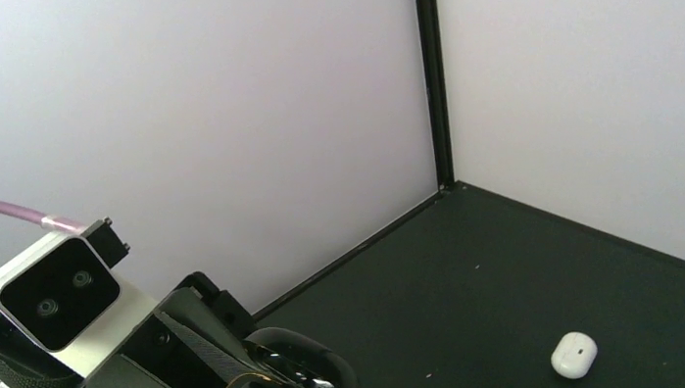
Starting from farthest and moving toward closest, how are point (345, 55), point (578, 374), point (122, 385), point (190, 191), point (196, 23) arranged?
1. point (345, 55)
2. point (190, 191)
3. point (196, 23)
4. point (578, 374)
5. point (122, 385)

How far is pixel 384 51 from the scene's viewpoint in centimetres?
82.3

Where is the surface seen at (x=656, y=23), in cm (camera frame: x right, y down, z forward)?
(40.1, -21.9, 56.5)

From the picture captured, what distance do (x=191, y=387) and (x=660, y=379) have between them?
0.574 m

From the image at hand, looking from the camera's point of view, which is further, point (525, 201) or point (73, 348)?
point (525, 201)

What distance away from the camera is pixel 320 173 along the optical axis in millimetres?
821

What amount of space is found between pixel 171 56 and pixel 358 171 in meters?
0.425

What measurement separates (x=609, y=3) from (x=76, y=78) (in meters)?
0.724

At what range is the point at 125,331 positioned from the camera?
0.203 metres

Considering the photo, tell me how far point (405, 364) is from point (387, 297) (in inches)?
5.35

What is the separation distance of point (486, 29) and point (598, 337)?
1.707 feet

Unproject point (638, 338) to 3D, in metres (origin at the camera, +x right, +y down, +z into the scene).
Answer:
(0.385, 0.188, 0.578)

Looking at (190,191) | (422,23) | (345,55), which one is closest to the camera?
(190,191)

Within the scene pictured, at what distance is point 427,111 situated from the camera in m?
0.943

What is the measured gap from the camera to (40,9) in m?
0.487

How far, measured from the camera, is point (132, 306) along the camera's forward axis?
0.684ft

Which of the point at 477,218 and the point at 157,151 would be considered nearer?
the point at 157,151

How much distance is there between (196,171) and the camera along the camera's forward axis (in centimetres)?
67.0

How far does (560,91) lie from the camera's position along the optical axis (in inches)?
28.01

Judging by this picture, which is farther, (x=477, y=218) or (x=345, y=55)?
(x=477, y=218)

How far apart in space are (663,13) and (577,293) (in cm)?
39.3

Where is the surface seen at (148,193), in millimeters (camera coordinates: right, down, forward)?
(-300, -1, 634)

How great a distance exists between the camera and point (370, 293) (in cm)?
74.5
